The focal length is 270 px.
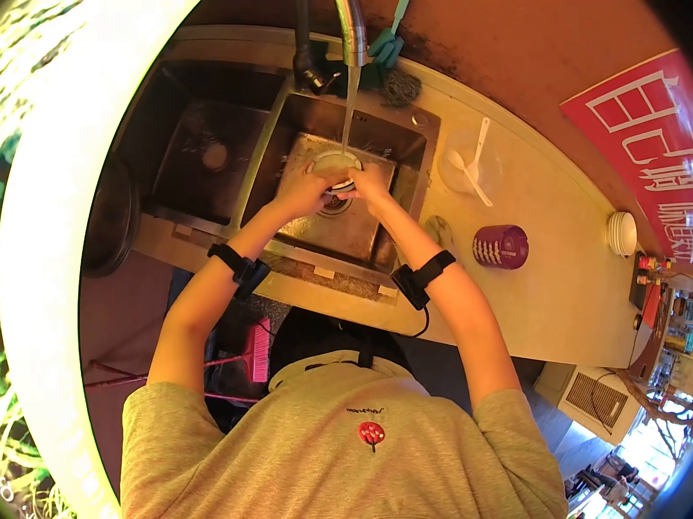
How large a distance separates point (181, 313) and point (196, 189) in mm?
525

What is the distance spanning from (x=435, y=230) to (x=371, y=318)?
0.216 meters

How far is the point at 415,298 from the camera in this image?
15.05 inches

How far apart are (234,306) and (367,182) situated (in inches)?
49.34

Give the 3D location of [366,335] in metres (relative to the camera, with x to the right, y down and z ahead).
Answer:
(0.038, 0.141, 0.479)

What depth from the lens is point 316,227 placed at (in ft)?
2.309

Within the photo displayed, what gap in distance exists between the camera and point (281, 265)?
0.510 m

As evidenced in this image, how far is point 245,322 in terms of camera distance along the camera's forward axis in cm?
140.9

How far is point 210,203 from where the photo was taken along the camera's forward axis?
0.644 metres

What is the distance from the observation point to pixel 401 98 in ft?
1.573

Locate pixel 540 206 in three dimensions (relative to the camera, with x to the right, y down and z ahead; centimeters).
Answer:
(53.0, -14.4, 57.5)

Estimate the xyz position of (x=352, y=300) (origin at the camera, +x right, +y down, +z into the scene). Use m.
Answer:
(0.013, 0.083, 0.532)

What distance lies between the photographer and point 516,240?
48.3cm

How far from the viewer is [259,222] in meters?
0.349

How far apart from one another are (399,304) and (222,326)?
4.037 ft

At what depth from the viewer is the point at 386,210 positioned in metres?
0.375
